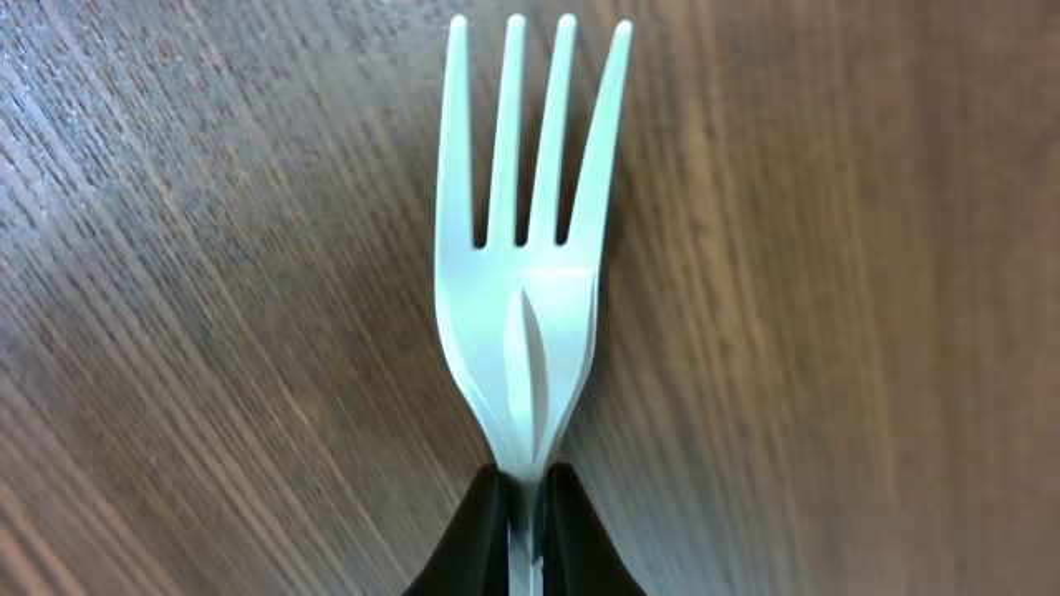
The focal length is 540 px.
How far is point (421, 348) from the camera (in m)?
0.09
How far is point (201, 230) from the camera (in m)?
0.08
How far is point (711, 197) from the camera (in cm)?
9.4
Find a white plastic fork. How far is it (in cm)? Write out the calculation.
Location: (514, 290)
Edges: (435, 292), (595, 311)
Apparent size = sqrt((595 - 435)^2 + (311 - 292)^2) = 161 px
Real size ≈ 2.6 cm
Distance from the camera = focal length * real size / apparent size = 540 * 2.6 / 161 = 8.7 cm
